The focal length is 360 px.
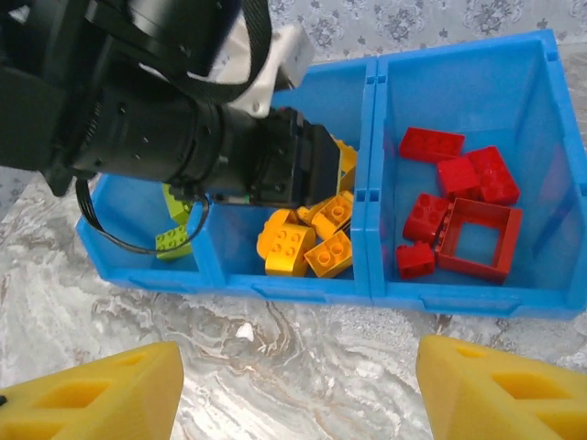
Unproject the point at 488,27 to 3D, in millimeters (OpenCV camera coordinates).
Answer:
(256, -255, 469)

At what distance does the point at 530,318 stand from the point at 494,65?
23.6 cm

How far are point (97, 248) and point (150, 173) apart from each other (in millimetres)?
257

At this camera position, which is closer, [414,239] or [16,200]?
[414,239]

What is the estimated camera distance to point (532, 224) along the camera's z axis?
32.4cm

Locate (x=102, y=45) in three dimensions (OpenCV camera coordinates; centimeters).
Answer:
(-7.4, -6.8, 13.7)

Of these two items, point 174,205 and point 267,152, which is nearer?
point 267,152

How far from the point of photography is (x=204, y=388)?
36.5 centimetres

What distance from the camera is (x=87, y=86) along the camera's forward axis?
0.460ft

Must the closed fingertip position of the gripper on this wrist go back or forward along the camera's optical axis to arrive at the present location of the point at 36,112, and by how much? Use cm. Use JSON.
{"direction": "forward", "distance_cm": 3.1}

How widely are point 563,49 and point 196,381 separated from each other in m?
0.584

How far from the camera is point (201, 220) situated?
28.0 centimetres

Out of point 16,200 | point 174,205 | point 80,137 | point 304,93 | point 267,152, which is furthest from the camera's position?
point 16,200

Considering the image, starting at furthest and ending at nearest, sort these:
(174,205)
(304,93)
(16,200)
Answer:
(16,200) > (174,205) > (304,93)

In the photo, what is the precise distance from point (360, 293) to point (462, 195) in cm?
15.1

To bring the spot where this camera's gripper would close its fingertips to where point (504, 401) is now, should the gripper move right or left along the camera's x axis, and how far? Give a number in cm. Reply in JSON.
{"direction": "right", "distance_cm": 3.4}

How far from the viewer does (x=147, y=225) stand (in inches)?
17.84

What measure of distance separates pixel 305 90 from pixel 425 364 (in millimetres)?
354

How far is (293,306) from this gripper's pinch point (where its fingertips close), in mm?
291

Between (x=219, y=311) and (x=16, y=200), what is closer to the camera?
(x=219, y=311)

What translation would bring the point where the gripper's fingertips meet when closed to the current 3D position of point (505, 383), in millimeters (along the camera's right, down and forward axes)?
(41, -3, -23)

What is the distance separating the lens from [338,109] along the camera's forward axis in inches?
15.89

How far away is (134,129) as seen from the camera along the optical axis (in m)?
0.159

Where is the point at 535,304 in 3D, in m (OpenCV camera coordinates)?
(0.179, 0.063, 0.263)

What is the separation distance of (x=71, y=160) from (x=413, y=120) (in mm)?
352

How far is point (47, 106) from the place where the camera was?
12.5cm

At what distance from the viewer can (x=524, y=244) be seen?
332mm
